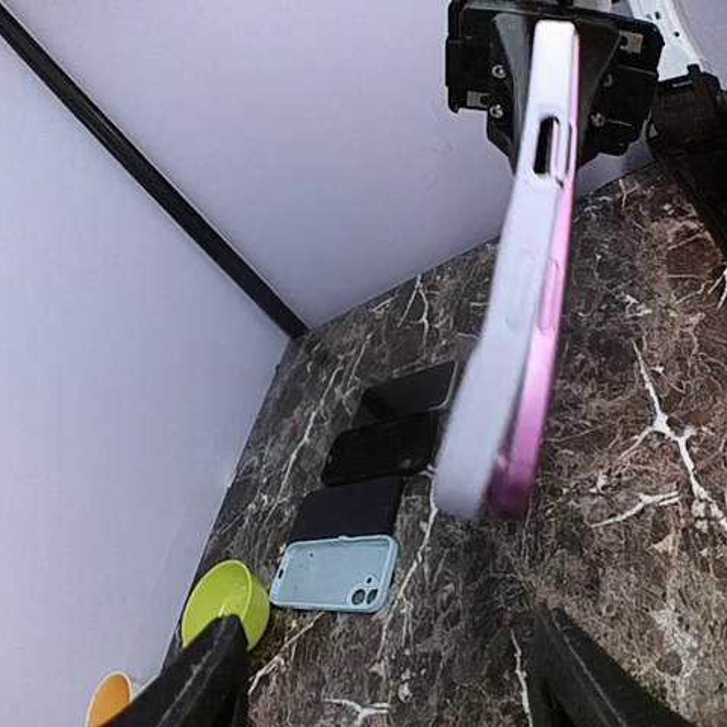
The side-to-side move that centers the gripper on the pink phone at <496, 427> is twenty-four millimetres to the right.
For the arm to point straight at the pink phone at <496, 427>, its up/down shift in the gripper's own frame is twenty-eight millimetres up.
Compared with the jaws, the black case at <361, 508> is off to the left.
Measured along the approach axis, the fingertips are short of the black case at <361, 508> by three hundred fifty-three millimetres.
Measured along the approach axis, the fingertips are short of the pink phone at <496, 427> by thirty-six millimetres.
